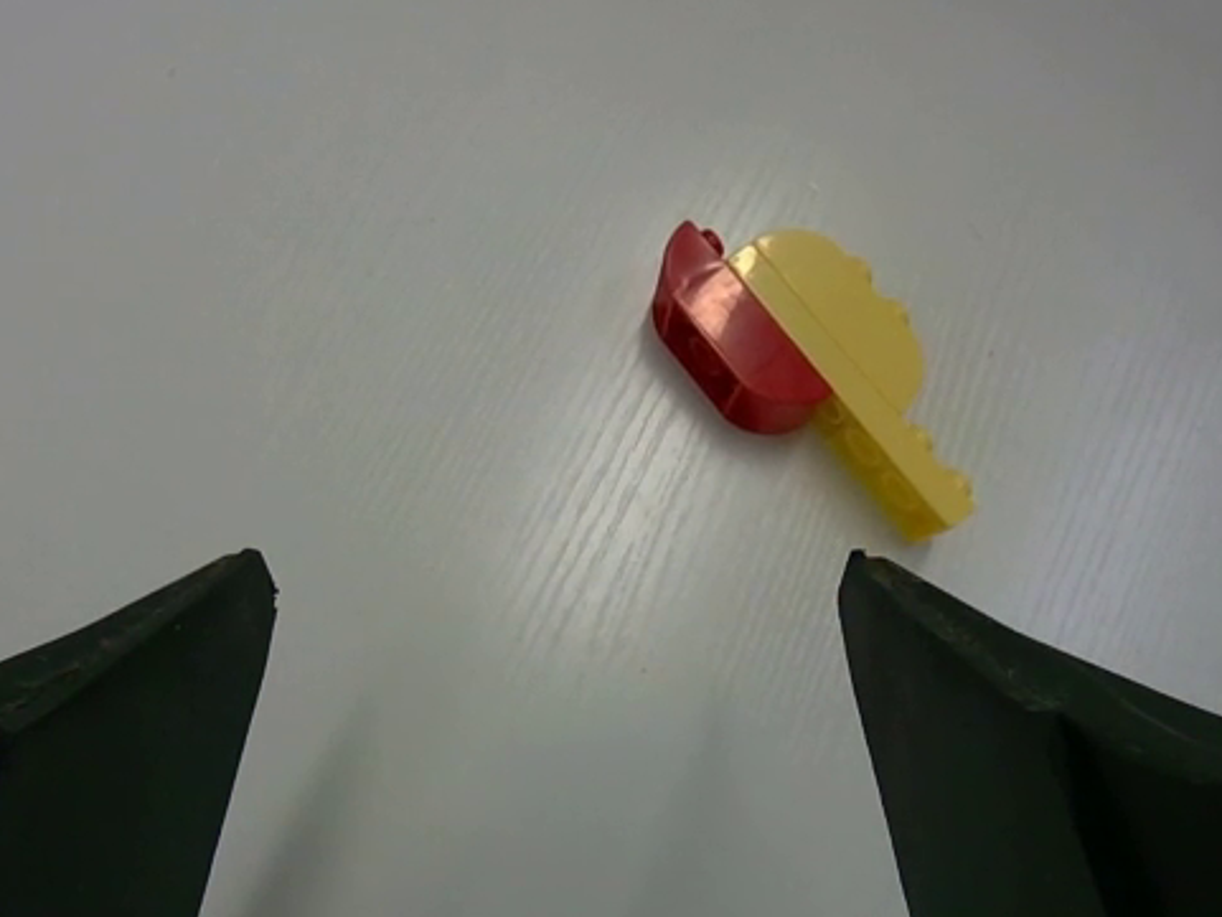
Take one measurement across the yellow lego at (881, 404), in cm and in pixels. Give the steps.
Actual size ≈ 9.1 cm
Edges: (787, 231), (949, 528)
Size in pixels = √((949 − 787)² + (528 − 231)²) = 338 px
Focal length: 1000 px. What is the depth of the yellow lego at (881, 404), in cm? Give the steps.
Depth = focal length × actual size ÷ size in pixels = 1000 × 9.1 ÷ 338 = 26.9 cm
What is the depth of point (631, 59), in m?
0.324
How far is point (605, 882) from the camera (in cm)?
26.3
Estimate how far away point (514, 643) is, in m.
0.278
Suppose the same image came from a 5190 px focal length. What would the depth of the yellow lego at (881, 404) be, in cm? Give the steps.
Depth = focal length × actual size ÷ size in pixels = 5190 × 9.1 ÷ 338 = 139.7 cm
